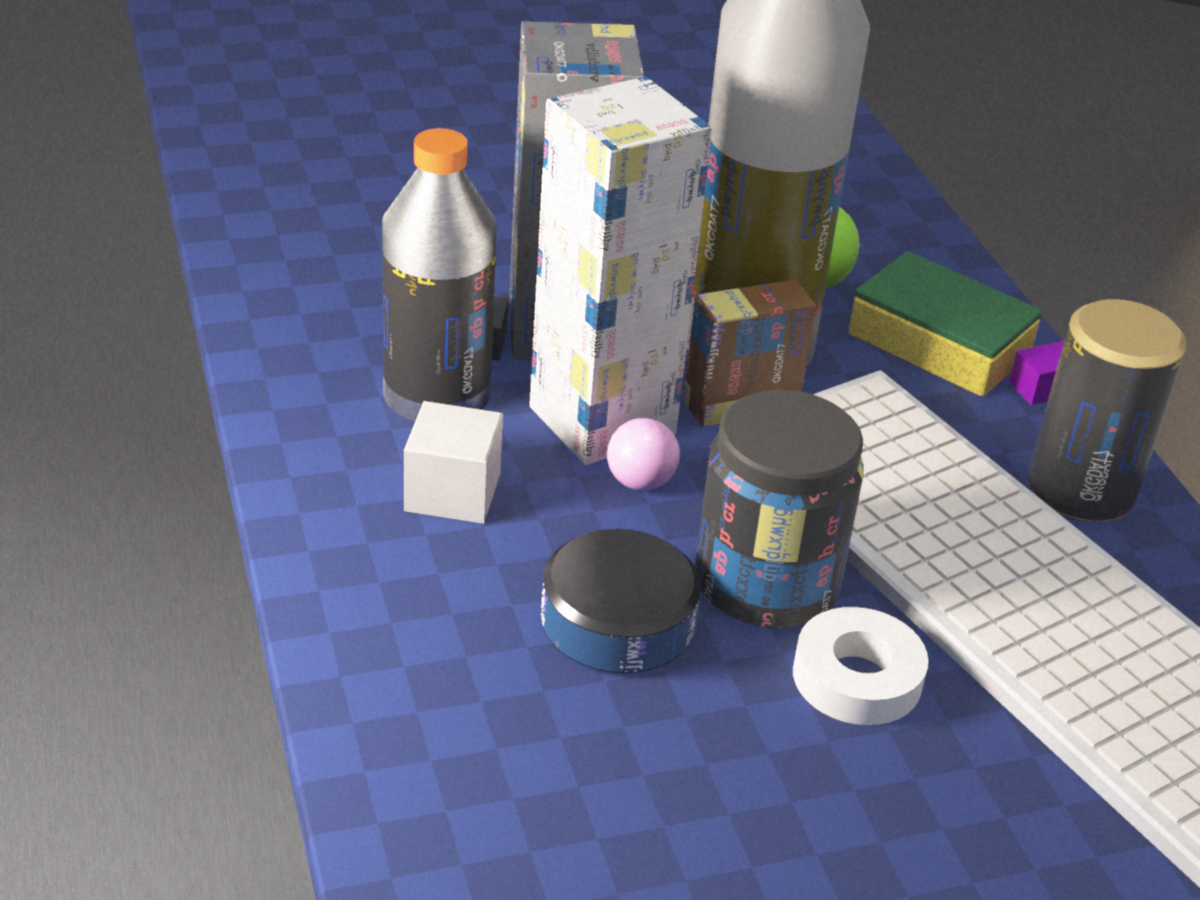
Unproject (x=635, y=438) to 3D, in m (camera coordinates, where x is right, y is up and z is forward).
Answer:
(0.021, 0.007, 1.063)

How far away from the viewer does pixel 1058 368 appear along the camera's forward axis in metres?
1.064

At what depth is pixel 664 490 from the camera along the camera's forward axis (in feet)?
3.579

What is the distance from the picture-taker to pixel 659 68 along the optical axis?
1529 mm

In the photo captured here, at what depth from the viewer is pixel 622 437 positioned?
42.03 inches

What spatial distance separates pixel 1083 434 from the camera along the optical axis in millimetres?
1055

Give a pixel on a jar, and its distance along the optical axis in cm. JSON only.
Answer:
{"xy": [779, 507], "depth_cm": 94.3}

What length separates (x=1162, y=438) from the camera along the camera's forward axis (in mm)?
2422

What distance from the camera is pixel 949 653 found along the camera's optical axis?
0.992 m

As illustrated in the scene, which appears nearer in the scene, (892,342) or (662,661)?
(662,661)

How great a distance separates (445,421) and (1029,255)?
6.198 ft

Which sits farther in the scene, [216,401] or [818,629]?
[216,401]

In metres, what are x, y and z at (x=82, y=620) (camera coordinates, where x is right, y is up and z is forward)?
(-0.574, -0.189, 2.018)

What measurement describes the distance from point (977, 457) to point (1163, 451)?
1.383 meters

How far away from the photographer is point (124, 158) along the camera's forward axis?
110.64 inches

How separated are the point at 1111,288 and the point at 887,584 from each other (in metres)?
1.817

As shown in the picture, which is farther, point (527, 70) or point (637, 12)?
point (637, 12)

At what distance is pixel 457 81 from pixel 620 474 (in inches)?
21.12
